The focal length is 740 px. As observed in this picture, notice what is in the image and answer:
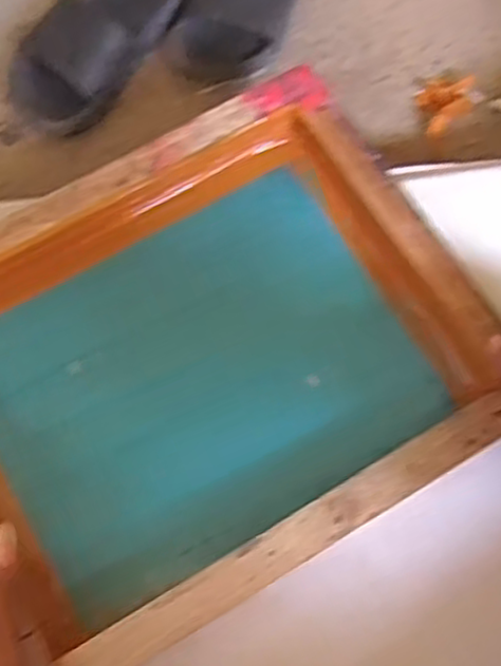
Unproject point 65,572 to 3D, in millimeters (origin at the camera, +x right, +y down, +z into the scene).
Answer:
(-148, 192, 569)

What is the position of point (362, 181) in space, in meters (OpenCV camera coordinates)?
(0.095, -0.130, 0.652)

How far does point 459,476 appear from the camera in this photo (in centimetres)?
63.8

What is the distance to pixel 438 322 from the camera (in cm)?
64.0

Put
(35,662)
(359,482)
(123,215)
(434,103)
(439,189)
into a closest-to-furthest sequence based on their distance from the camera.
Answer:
(35,662)
(359,482)
(123,215)
(439,189)
(434,103)

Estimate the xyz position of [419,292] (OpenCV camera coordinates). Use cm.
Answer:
(14.3, -3.3, 64.5)

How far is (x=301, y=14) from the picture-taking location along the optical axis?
0.842 metres

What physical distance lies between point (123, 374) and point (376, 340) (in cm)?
22.0

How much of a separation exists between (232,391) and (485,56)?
473 mm

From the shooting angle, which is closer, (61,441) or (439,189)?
(61,441)

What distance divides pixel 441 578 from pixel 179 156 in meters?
0.424

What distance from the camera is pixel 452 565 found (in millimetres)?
619

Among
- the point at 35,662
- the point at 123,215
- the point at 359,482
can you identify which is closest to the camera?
the point at 35,662

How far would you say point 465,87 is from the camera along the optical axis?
81.1 centimetres

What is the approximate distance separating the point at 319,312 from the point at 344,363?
0.049 metres

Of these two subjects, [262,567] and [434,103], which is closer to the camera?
[262,567]

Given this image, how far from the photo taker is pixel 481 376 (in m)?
0.619

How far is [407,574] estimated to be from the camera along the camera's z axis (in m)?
0.624

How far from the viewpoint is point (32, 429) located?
598mm

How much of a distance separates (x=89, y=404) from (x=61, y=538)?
11.3 cm

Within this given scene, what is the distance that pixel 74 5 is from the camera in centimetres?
71.3

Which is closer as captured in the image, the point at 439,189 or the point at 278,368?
the point at 278,368

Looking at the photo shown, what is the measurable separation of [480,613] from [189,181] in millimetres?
439
